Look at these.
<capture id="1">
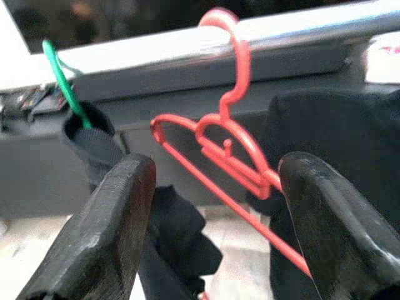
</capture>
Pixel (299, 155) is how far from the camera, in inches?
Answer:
3.6 inches.
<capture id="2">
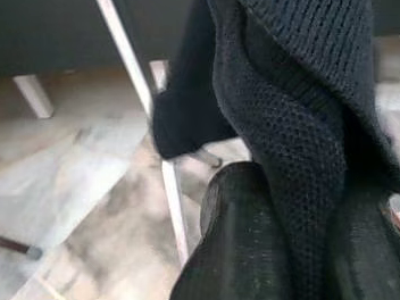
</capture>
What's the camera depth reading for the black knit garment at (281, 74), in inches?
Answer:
2.7 inches.
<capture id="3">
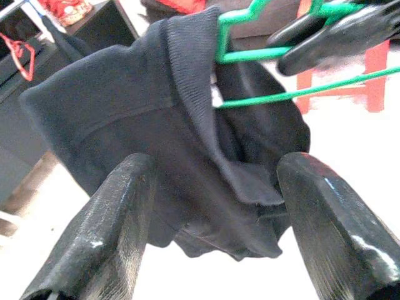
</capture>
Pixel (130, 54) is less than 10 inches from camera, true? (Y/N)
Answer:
Y.
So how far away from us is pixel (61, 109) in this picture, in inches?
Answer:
6.2 inches.
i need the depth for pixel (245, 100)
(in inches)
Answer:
8.1 inches.
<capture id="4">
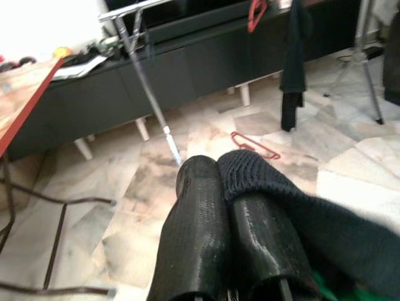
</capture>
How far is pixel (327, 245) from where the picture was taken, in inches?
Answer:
3.0 inches.
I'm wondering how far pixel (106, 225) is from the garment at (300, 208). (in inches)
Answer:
48.7 inches.
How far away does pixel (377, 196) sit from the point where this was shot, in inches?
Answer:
38.9 inches.
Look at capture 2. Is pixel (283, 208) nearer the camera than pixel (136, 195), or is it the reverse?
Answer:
Pixel (283, 208).
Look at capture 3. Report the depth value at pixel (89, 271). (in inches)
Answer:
2.1 inches.
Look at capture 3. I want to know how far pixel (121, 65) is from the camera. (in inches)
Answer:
5.6 inches.
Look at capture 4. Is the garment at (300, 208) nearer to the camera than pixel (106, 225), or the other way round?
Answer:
The garment at (300, 208).
